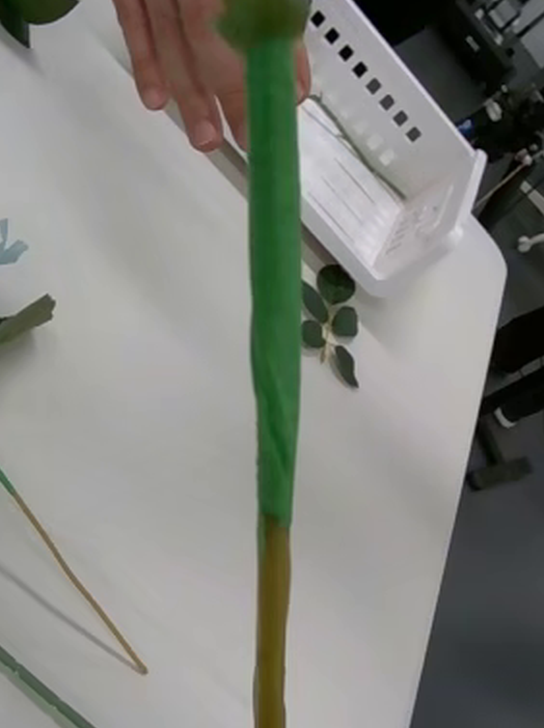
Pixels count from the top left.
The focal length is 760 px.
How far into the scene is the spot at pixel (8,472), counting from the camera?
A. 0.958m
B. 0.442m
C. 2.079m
B.
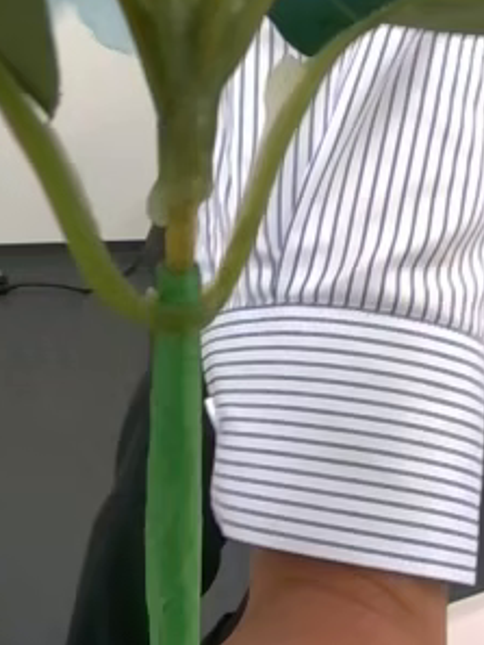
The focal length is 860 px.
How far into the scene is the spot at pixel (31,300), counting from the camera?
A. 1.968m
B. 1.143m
A.
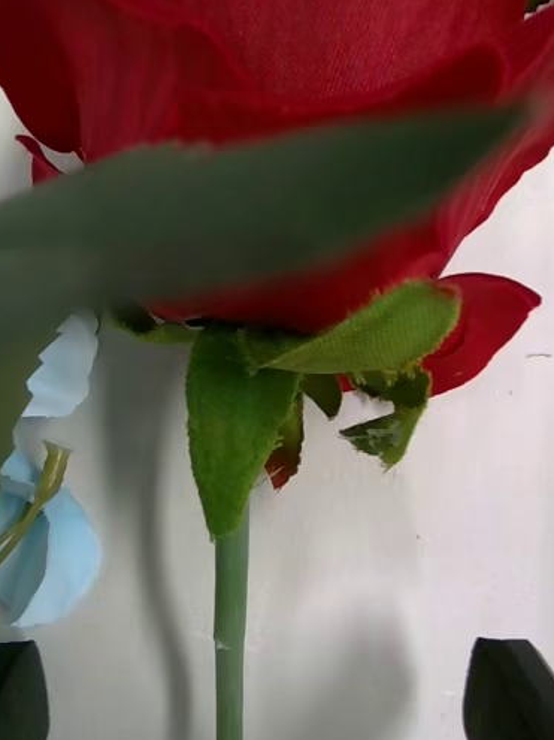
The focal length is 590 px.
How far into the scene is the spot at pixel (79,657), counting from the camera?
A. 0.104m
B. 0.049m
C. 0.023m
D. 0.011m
A.
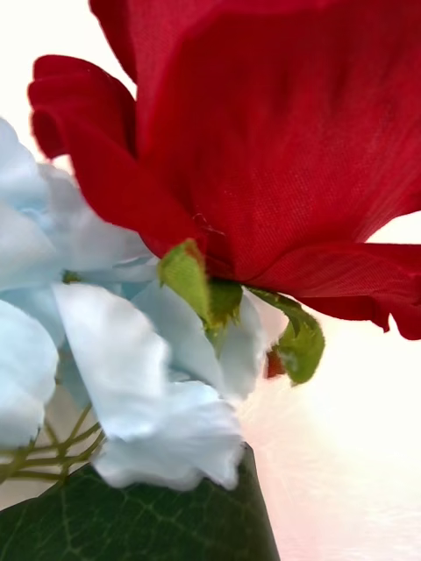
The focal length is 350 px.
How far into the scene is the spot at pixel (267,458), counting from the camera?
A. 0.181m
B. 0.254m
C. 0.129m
C.
